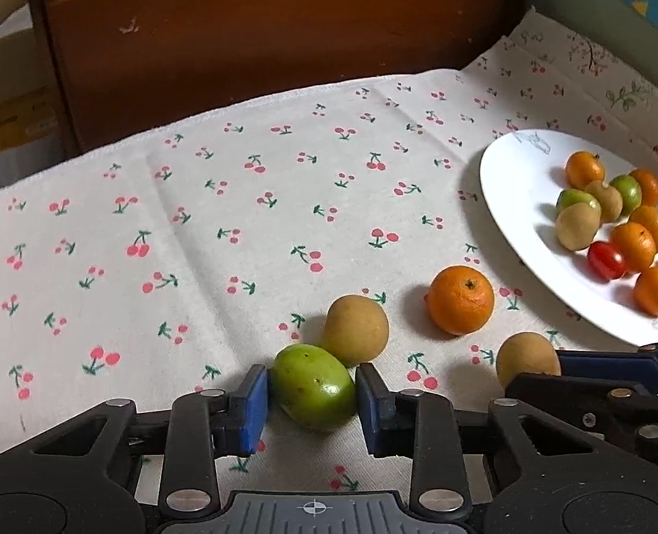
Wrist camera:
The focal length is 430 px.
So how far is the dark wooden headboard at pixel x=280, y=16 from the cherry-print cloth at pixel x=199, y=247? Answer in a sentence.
The distance is about 0.211 m.
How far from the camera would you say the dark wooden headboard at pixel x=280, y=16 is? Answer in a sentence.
It's about 0.301 m away.
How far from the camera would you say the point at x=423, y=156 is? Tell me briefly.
0.287 m from the camera.
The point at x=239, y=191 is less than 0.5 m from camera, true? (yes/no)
yes
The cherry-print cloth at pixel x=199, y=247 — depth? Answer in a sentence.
The depth is 0.213 m.
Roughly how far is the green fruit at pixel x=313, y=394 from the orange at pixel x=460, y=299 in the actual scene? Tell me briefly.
Just about 0.078 m.
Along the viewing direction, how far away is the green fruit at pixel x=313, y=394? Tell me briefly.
Roughly 0.146 m from the viewpoint.
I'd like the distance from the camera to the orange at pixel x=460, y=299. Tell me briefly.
Close to 0.181 m.
